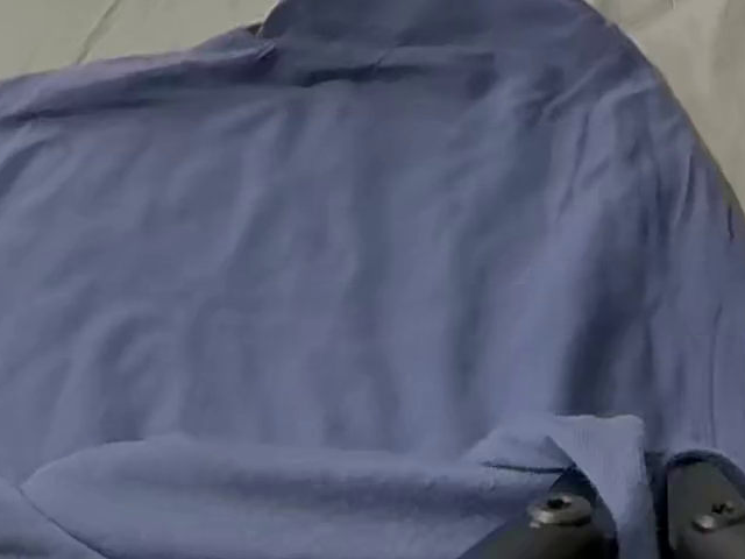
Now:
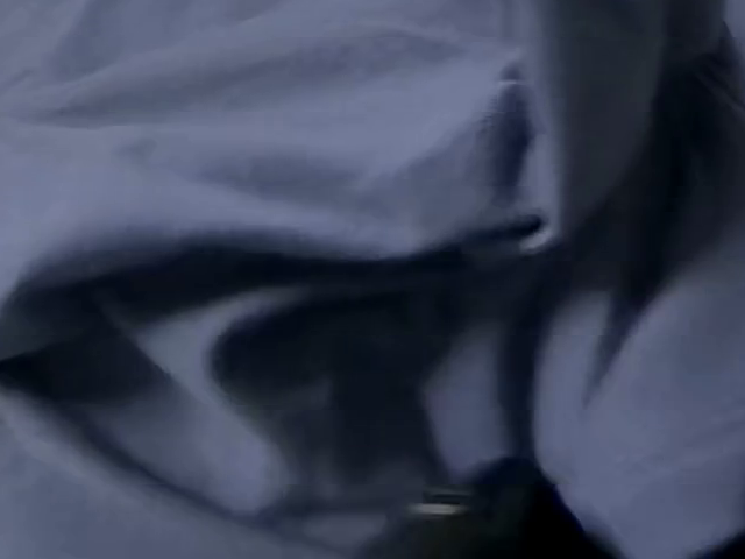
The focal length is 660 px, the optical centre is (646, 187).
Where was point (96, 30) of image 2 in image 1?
[259, 254]
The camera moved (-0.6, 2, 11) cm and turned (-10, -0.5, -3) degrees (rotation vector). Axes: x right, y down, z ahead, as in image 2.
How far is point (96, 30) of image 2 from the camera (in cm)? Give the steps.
Match in image 1: (259, 254)
Lens distortion: too large to triangulate
Depth by eye ≈ 14.1 cm
